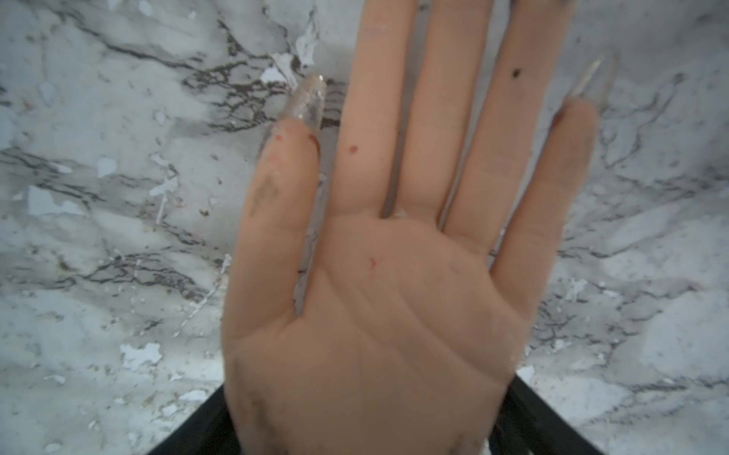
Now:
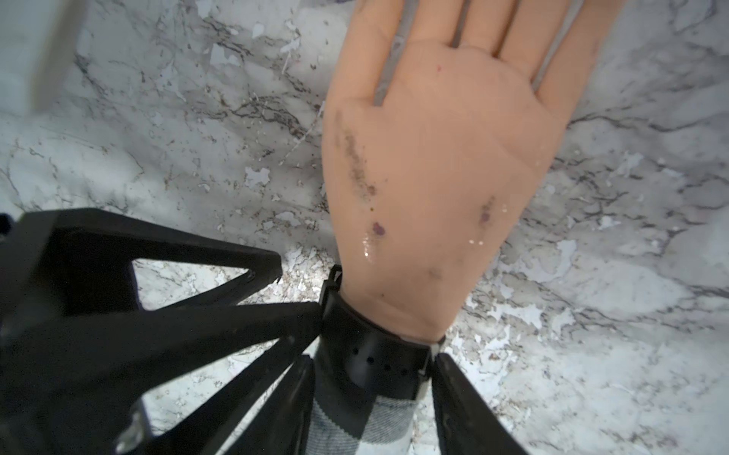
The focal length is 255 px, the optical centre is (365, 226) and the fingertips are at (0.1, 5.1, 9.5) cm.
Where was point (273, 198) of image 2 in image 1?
[172, 378]
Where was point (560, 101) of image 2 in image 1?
[527, 294]
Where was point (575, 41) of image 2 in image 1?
[533, 220]
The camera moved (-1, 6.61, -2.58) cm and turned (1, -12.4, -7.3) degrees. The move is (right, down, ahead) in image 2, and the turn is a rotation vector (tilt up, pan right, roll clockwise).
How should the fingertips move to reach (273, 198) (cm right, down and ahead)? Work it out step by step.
In image 1: (172, 378)
Lens distortion: small
Without the rotation = (172, 378) rotated by (-1, 12.4, 7.3) degrees = (231, 344)
Parallax in y = 344 − 198 = 146 px
Pixels from centre = 344 − 226 = 118 px
Depth = (focal length × move down − pixels from centre × move ahead) ÷ parallax = (255 × 6.61 − 118 × (-2.58)) ÷ 146 = (1685.55 − (-304.44)) ÷ 146 = 1989.99 ÷ 146 = 13.6 cm
Right of the camera = (x − centre x) × depth ÷ focal length = (273 − 365) × 13.6 ÷ 255 = -4.9 cm
Down from the camera = (y − centre y) × depth ÷ focal length = (198 − 226) × 13.6 ÷ 255 = -1.5 cm
Offset = (right, down, depth) − fingertips = (-4.9, -1.5, 13.6) − (0.1, 5.1, 9.5) = (-5.0, -6.6, 4.1) cm
Would the fingertips close on that exact spot? no
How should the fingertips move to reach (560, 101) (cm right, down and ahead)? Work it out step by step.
In image 1: (527, 294)
Lens distortion: small
Without the rotation = (527, 294) rotated by (-1, 12.4, 7.3) degrees = (606, 340)
Parallax in y = 340 − 101 = 239 px
Pixels from centre = 340 − 226 = 114 px
Depth = (focal length × move down − pixels from centre × move ahead) ÷ parallax = (255 × 6.61 − 114 × (-2.58)) ÷ 239 = (1685.55 − (-294.12)) ÷ 239 = 1979.67 ÷ 239 = 8.3 cm
Right of the camera ≈ 6.3 cm
Down from the camera ≈ -3.8 cm
Offset = (right, down, depth) − fingertips = (6.3, -3.8, 8.3) − (0.1, 5.1, 9.5) = (6.2, -8.9, -1.2) cm
Would the fingertips close on that exact spot? no
